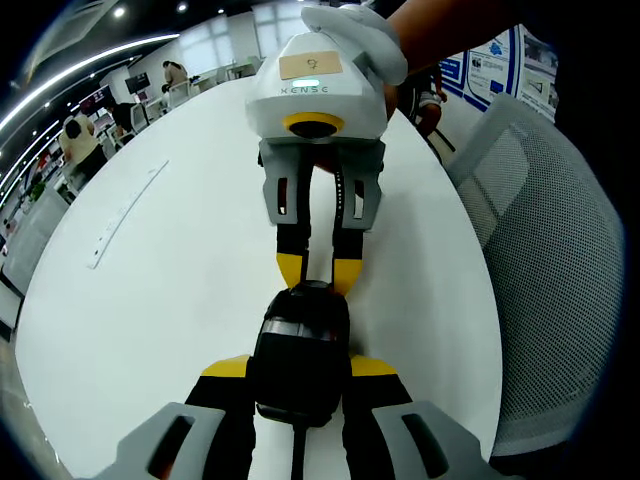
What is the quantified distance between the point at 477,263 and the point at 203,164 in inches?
18.43

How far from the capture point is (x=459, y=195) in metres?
0.286

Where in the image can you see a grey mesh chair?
(540, 250)

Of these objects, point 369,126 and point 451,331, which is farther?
point 451,331

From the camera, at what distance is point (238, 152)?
0.356 m

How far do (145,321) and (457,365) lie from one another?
0.321 meters

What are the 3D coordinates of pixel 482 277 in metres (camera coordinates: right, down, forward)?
(0.196, 0.028, 0.181)

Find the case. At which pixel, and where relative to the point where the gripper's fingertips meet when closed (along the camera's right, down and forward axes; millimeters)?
(301, 350), offset (-7, -17, -31)

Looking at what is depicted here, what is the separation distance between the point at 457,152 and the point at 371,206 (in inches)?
11.59

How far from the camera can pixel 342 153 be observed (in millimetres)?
135

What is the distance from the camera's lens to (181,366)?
152mm

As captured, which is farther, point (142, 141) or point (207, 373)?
point (142, 141)

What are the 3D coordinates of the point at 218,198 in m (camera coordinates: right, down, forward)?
(-0.131, -0.078, 0.279)

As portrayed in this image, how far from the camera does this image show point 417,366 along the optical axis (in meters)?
0.144

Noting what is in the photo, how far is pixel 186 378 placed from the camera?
14.6 centimetres

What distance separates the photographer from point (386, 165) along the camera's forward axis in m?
0.300

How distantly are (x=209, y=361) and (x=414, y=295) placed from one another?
0.198 m

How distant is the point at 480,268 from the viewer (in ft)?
0.616

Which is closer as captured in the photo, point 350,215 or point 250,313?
point 350,215
